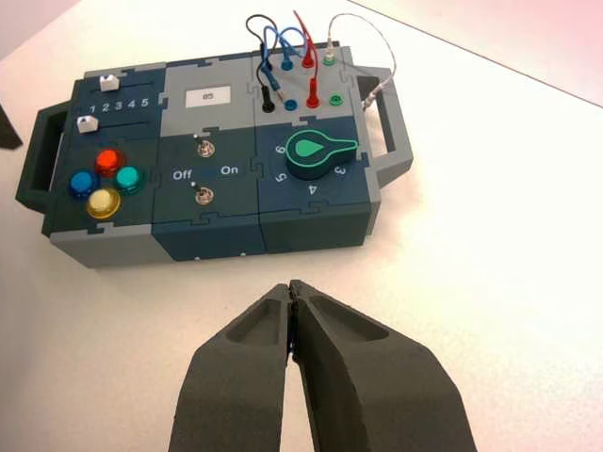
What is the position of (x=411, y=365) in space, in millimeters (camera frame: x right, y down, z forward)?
(21, 27, 80)

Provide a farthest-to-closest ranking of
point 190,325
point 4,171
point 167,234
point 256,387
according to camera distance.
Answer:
1. point 4,171
2. point 190,325
3. point 167,234
4. point 256,387

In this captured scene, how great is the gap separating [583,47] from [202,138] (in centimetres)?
45.6

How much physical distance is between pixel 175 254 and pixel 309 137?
177 mm

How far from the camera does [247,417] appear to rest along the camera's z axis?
0.226 ft

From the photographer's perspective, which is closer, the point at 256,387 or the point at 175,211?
the point at 256,387

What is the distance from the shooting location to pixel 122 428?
0.362m

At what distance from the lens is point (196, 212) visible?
0.362 metres

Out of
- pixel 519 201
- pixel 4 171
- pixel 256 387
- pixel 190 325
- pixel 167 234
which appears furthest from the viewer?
pixel 4 171

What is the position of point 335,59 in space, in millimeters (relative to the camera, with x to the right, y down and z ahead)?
(36, -181, 440)

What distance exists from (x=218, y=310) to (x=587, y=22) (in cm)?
54.3

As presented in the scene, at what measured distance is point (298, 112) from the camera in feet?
1.342

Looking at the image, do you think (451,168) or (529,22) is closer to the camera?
(451,168)

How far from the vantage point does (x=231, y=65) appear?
17.45 inches

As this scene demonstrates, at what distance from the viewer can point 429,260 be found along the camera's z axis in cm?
42.1

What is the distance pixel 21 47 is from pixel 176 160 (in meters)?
0.450

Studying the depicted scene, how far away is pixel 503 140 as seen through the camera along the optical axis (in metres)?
0.480

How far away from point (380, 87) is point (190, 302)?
0.294 m

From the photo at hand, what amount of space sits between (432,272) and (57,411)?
15.66 inches

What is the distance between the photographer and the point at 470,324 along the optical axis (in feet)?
1.291

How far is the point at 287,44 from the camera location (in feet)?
1.429

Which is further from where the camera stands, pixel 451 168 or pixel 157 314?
pixel 451 168

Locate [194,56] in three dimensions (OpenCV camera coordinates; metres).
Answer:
(-0.156, -0.248, 0.570)
